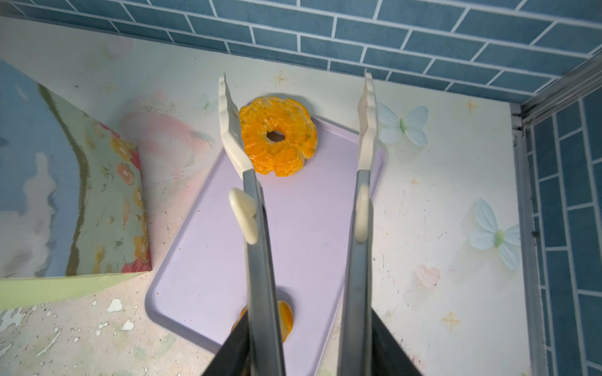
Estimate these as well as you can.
Horizontal direction the paper bag at column 65, row 195 must be moved in the image to align with the gripper: right.
If the lilac tray at column 303, row 227 were picked up and set down at the paper bag at column 65, row 195, it would have traveled across the image to the left.
toward the paper bag at column 65, row 195, the camera-relative depth direction for the lilac tray at column 303, row 227: closer
